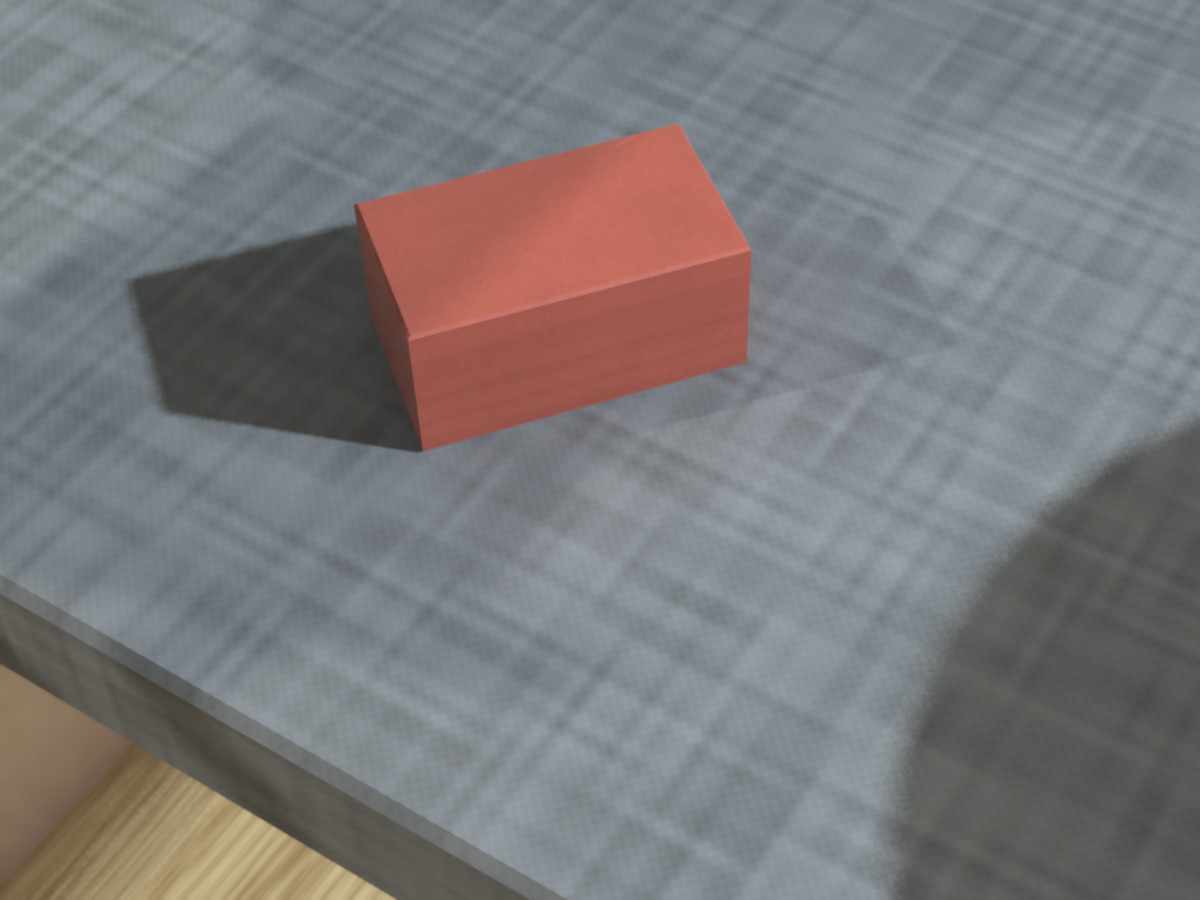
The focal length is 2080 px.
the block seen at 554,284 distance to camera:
33.0 cm
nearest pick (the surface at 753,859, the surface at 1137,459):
the surface at 753,859
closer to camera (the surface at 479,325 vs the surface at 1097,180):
the surface at 479,325
